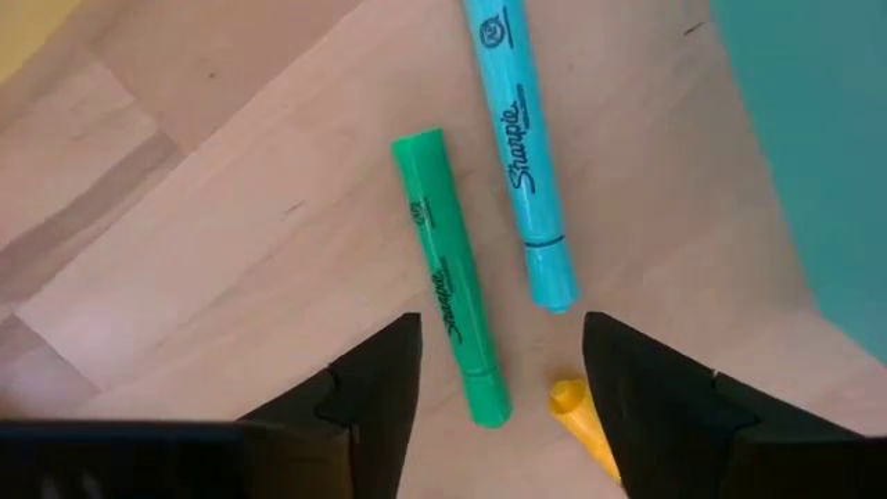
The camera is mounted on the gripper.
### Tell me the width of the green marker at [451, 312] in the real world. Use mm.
around 17 mm

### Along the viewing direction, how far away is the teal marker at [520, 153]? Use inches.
around 6.0 in

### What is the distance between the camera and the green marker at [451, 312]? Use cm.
around 17.6 cm

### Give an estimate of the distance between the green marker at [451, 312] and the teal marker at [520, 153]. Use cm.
around 6.6 cm

